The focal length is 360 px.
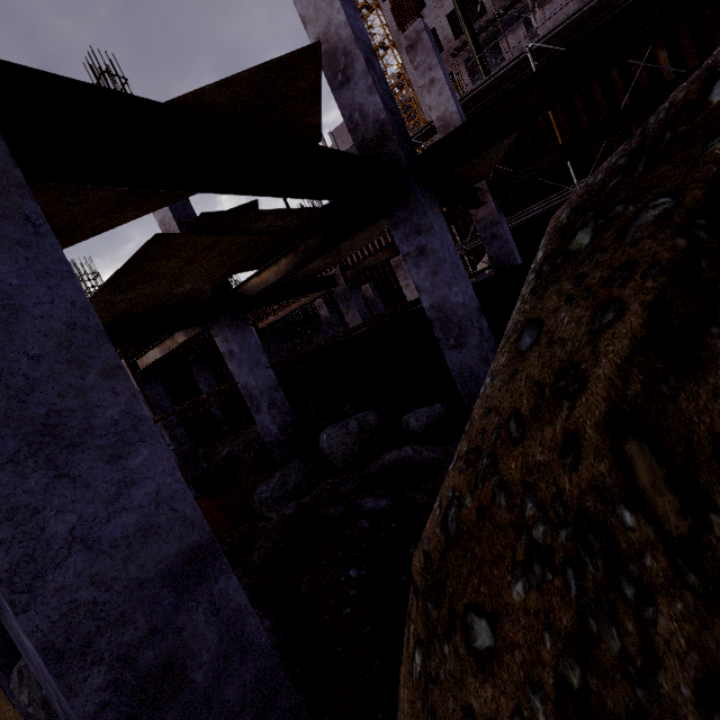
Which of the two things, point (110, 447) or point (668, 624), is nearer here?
point (668, 624)

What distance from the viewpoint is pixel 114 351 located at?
1496 millimetres

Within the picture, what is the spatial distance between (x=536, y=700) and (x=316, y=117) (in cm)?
381

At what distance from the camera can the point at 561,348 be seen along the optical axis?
138 cm

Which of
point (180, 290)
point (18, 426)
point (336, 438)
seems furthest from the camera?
point (336, 438)

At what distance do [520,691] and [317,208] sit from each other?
5.51 metres

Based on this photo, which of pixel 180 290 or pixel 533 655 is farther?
pixel 180 290

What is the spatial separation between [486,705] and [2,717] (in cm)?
502

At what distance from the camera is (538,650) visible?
1.21m

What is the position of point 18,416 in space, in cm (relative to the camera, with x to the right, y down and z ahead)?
(-115, 19, 122)

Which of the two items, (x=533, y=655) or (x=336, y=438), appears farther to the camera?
(x=336, y=438)

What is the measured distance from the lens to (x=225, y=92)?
2.35 metres

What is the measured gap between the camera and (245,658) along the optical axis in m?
1.55

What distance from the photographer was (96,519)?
1298mm

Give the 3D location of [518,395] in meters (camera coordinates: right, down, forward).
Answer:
(0.67, 0.15, 1.53)

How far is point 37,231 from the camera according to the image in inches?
55.5

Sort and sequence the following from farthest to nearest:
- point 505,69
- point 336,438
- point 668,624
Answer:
point 505,69, point 336,438, point 668,624

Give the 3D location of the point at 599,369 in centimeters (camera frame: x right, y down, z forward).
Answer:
(77, 3, 117)

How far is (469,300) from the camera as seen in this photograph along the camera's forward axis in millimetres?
5277

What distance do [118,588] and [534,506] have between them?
1514 mm

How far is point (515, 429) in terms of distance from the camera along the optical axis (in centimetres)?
144

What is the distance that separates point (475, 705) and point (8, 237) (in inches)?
98.5

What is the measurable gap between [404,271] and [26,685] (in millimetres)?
15378
